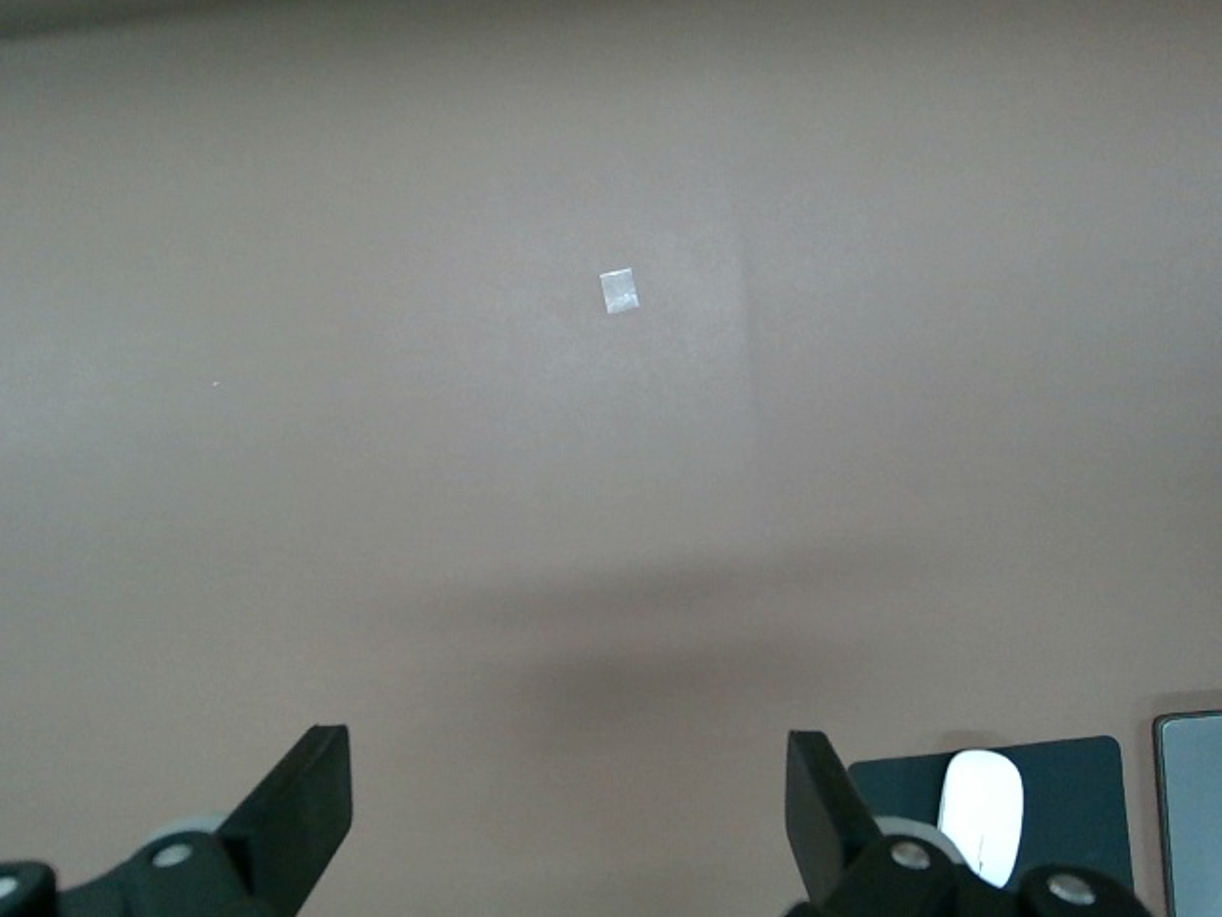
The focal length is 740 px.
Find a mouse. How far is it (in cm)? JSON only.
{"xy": [982, 788], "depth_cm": 54.7}
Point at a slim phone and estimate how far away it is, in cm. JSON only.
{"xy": [1186, 736], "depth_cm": 54.1}
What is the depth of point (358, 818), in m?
0.590
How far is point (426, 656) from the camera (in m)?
0.578
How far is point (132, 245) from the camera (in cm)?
56.8
